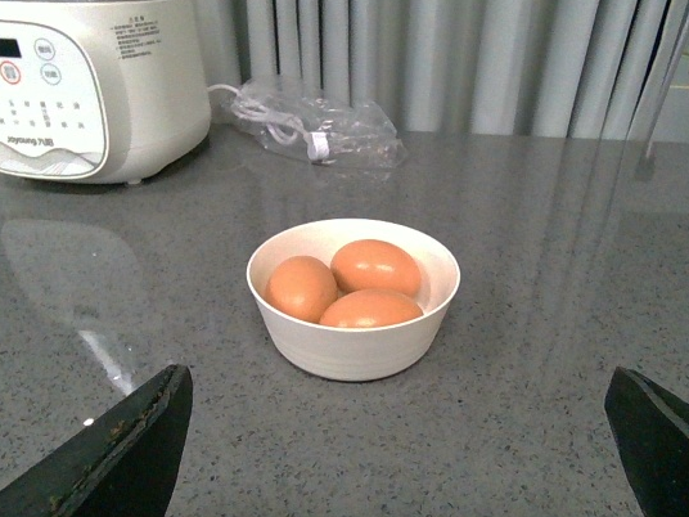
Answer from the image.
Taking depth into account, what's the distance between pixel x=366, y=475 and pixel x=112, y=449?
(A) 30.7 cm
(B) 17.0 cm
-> (B) 17.0 cm
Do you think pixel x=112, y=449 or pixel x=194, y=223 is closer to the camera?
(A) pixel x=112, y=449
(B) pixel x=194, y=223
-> (A) pixel x=112, y=449
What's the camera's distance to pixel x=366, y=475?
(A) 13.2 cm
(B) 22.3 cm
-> (B) 22.3 cm
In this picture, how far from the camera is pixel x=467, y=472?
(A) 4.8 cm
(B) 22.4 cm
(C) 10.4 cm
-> (B) 22.4 cm
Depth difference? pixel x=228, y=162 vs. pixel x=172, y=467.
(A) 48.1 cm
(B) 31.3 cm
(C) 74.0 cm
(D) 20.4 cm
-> (A) 48.1 cm
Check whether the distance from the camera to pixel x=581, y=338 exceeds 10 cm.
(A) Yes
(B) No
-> (A) Yes
